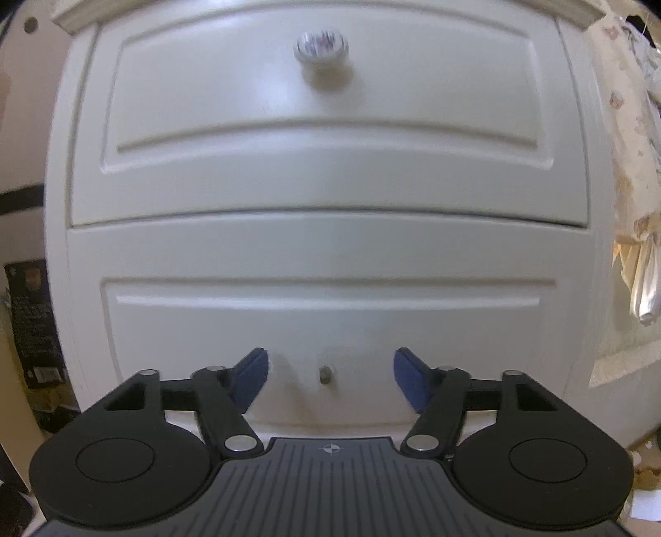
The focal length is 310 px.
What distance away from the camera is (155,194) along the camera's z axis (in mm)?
171

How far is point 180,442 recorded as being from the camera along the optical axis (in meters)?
0.06

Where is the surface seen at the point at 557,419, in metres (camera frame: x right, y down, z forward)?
(0.059, 0.037, 0.058)

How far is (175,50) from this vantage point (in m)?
0.15

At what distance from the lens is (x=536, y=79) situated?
0.15 meters

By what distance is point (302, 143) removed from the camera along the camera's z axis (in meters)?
0.17

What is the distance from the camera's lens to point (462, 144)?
0.16 meters

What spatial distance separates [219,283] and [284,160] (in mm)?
82

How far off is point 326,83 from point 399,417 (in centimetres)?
22.0

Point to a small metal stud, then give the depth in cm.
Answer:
(324,374), 18.4 cm

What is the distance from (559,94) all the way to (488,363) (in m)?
0.21

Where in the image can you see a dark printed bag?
[35, 322]

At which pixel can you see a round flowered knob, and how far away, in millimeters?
[321, 44], 135 millimeters

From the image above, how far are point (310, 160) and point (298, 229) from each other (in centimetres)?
4.1

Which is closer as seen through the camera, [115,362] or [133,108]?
[133,108]

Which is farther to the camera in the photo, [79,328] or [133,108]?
[79,328]

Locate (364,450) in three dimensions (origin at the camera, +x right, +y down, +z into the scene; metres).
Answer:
(0.008, 0.037, 0.059)

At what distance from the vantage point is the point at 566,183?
164 millimetres

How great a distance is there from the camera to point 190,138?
0.543 feet
